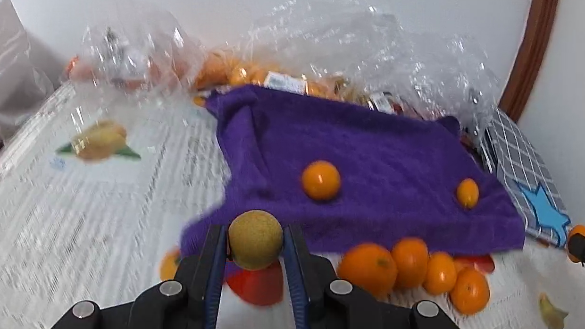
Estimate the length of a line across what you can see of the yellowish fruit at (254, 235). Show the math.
Real size ≈ 2.5 cm
Opposite edges: (251, 210), (260, 269)
Apparent size = sqrt((260 - 251)^2 + (269 - 210)^2) = 60 px
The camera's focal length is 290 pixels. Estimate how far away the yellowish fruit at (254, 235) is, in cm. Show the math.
Distance from the camera = focal length * real size / apparent size = 290 * 2.5 / 60 = 12.1 cm
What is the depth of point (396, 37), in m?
0.43
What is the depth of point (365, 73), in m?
0.42
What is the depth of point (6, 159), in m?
0.21
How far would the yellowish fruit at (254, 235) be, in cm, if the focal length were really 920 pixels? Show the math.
Distance from the camera = focal length * real size / apparent size = 920 * 2.5 / 60 = 38.3 cm
